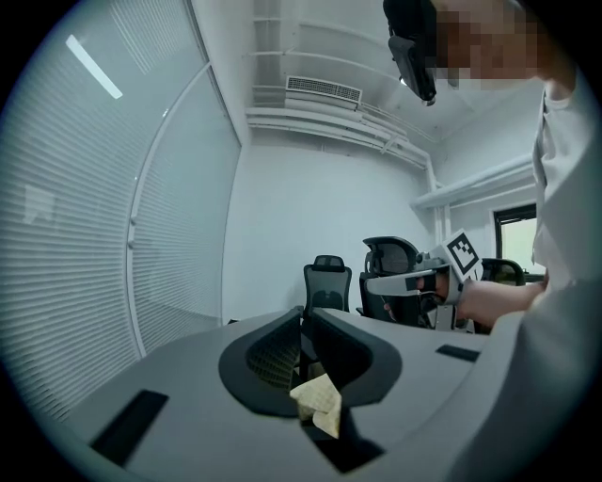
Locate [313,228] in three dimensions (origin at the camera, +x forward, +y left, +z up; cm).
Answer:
(185.5, -15.3, 15.2)

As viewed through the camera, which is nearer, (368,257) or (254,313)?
(368,257)

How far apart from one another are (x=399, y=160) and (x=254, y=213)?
2.77m

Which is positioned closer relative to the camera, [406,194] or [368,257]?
[368,257]

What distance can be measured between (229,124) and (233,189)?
0.73m

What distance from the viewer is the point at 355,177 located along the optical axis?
2033mm

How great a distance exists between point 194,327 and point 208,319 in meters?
0.25

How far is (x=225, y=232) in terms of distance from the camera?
1.49m

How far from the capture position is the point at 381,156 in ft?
7.07

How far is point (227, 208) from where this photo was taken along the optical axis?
149.1 centimetres

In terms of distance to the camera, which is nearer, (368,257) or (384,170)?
(368,257)

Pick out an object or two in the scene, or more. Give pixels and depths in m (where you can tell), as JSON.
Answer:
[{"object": "walls", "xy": [302, 201], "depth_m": 1.872}, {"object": "ceiling vent", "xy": [324, 90]}]

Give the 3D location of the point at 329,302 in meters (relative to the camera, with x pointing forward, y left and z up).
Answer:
(1.352, -0.279, -0.637)

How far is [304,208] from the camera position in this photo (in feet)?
6.11

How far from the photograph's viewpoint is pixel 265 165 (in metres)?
1.86

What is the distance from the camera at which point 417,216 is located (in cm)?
211.3

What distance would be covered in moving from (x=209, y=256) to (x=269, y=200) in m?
1.01

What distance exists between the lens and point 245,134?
159.4 cm
